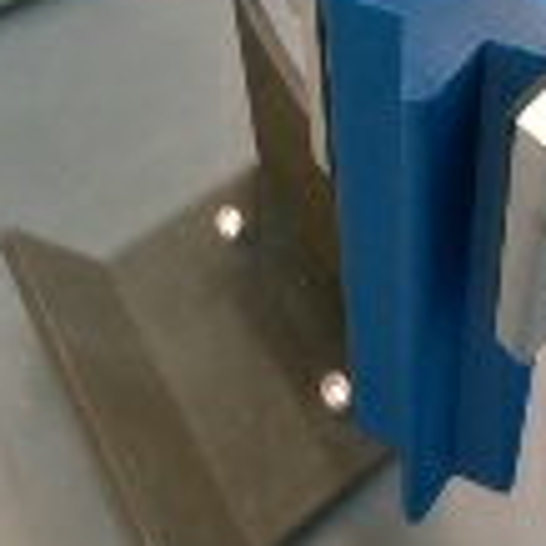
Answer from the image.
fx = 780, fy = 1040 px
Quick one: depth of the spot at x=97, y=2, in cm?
~42.4 cm
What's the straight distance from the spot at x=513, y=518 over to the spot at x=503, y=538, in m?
~0.007 m
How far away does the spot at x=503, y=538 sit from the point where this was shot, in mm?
~240 mm
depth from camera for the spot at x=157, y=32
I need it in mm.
~405 mm
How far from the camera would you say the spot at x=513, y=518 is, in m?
~0.243 m
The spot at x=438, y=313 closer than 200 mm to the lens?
yes
